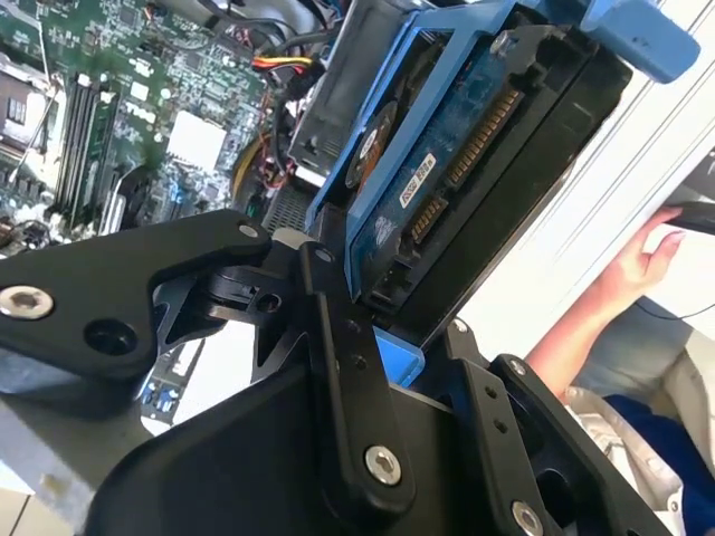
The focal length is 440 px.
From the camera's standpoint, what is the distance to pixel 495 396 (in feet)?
0.316

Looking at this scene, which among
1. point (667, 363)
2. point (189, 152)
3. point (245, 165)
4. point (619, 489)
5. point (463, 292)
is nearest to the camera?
point (619, 489)

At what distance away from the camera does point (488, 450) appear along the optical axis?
0.261 feet

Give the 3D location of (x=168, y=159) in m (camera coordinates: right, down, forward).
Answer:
(-0.182, -0.103, 0.427)

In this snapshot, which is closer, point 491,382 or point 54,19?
point 491,382

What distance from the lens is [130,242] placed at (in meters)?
0.085

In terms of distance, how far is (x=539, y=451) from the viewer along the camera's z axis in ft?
0.333

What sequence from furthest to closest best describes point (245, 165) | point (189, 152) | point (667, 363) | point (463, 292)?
point (667, 363) → point (189, 152) → point (245, 165) → point (463, 292)

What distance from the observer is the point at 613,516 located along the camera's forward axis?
0.081 metres

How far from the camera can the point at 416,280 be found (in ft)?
0.360

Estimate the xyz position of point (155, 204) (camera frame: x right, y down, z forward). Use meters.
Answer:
(-0.205, -0.062, 0.452)

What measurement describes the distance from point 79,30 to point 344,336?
0.424 metres

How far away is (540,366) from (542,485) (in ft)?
2.265

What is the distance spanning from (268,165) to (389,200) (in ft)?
0.818

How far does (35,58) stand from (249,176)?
0.718 feet

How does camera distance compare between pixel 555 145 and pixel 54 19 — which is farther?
pixel 54 19

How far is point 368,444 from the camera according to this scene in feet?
0.223

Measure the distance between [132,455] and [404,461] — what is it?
0.039 meters

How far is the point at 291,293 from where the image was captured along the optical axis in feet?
0.363

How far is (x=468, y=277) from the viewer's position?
10.8cm

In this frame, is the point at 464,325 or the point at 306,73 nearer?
the point at 464,325

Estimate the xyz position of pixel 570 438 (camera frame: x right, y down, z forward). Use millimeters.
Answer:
(48, 38, 98)

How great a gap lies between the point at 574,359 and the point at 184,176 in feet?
2.125
